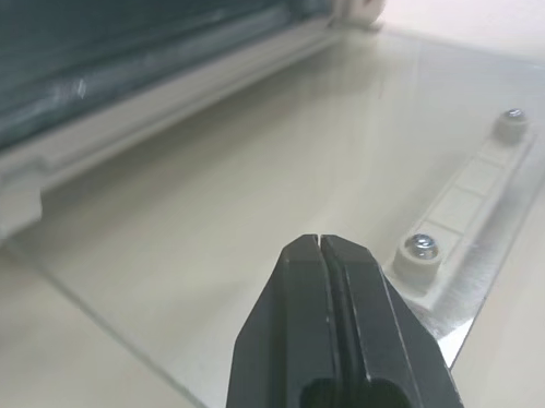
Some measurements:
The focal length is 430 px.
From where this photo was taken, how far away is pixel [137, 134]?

175 mm, roughly.

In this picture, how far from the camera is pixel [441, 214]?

Maybe 164 mm.

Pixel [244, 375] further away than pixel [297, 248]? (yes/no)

no

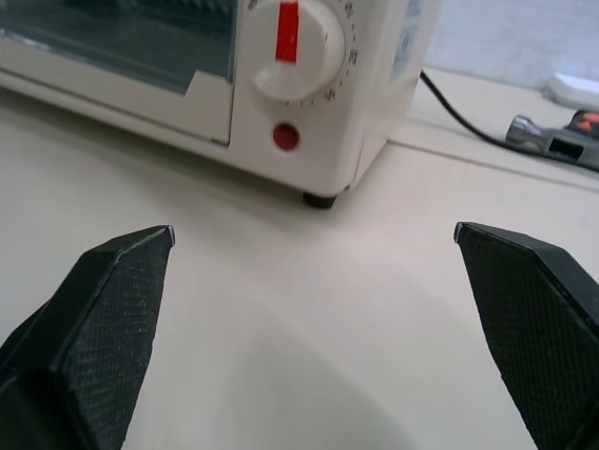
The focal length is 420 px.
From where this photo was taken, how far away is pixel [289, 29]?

162 mm, roughly.

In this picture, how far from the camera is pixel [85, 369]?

Maybe 61 mm.

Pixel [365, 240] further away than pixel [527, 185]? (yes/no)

no

